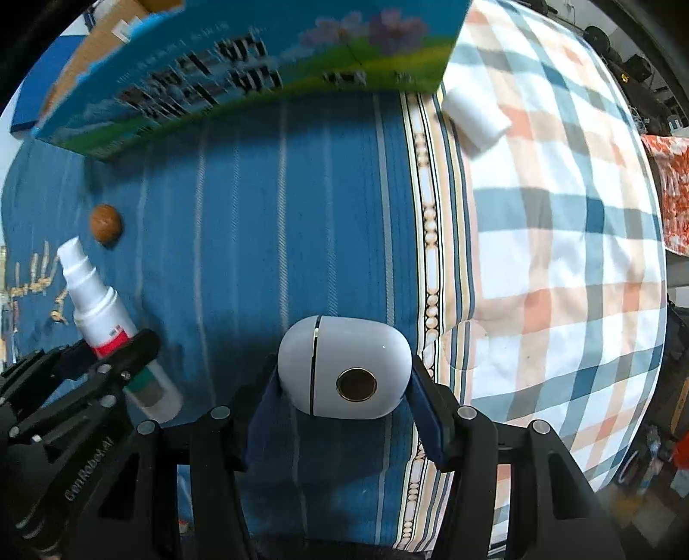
From the camera, how far is the spot at pixel x=380, y=496?
=> Roughly 16.7 centimeters.
From the camera, how far is the spot at pixel x=279, y=369?
=> Roughly 10.3 centimeters.
From the camera, how far is the white earbud case at pixel x=345, y=366?
=> Roughly 9.8 centimeters.
From the camera, how far is the spot at pixel x=302, y=380?
=> Roughly 10.0 centimeters.
From the camera, how far is the spot at pixel x=299, y=98?
=> Roughly 14.8 centimeters.
From the camera, how far is the spot at pixel x=366, y=161?
=> Roughly 15.3 centimeters.
What's the depth of the spot at pixel x=350, y=219 in this frame?
=> Roughly 15.6 centimeters.
